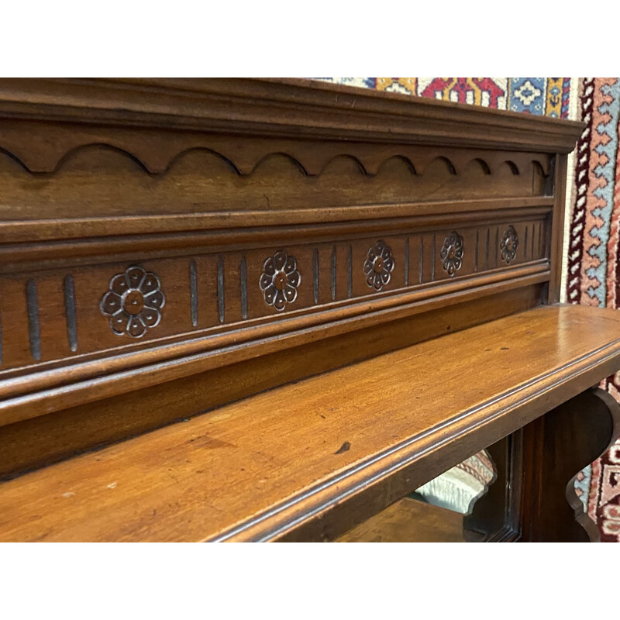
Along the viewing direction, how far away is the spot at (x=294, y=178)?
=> 76.5 centimeters
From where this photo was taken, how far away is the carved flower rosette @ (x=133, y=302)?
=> 68.6 centimeters
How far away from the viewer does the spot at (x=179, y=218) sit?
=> 69.2 centimeters
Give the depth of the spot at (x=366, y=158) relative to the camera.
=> 81.0 centimeters
